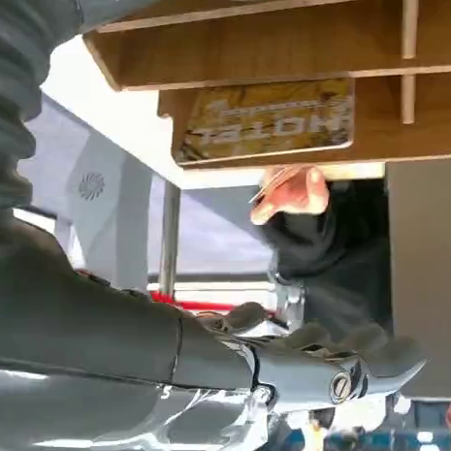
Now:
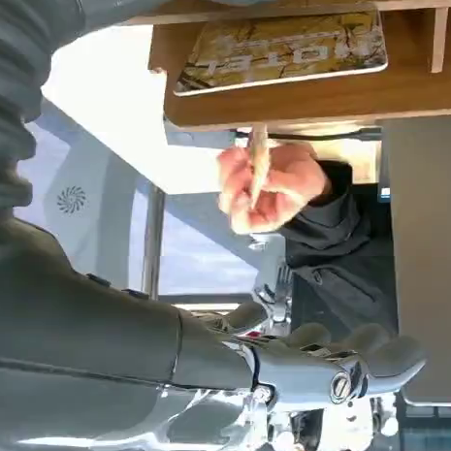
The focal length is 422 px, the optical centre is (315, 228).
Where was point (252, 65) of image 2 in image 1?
[241, 136]
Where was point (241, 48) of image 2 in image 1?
[232, 117]
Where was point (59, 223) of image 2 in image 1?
[79, 210]
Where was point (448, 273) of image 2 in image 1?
[441, 276]
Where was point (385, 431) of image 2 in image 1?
[398, 409]
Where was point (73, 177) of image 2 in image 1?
[93, 163]
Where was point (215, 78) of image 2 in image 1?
[209, 148]
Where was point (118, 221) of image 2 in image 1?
[137, 207]
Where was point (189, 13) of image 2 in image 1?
[189, 79]
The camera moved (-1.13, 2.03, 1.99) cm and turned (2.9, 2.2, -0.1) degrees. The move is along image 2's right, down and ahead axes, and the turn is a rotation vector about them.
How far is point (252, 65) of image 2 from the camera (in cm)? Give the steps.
Match in image 1: (241, 136)
Lens distortion: small
Without the rotation = (241, 136) rotated by (-2.9, -2.2, 0.1) degrees = (225, 157)
Disparity in y = 157 − 65 = 92 px
Pixels from centre = 157 − 228 = -71 px
Depth = (focal length × move down − pixels from centre × move ahead) ÷ disparity = (422 × 2.03 − (-71) × 1.99) ÷ 92 = (856.66 − (-141.29)) ÷ 92 = 997.95 ÷ 92 = 10.8 cm
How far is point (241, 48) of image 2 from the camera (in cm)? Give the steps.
Match in image 1: (232, 117)
Lens distortion: small
Without the rotation = (232, 117) rotated by (-2.9, -2.2, 0.1) degrees = (216, 139)
Disparity in y = 139 − 48 = 91 px
Pixels from centre = 139 − 228 = -89 px
Depth = (focal length × move down − pixels from centre × move ahead) ÷ disparity = (422 × 2.03 − (-89) × 1.99) ÷ 91 = (856.66 − (-177.11)) ÷ 91 = 1033.77 ÷ 91 = 11.4 cm
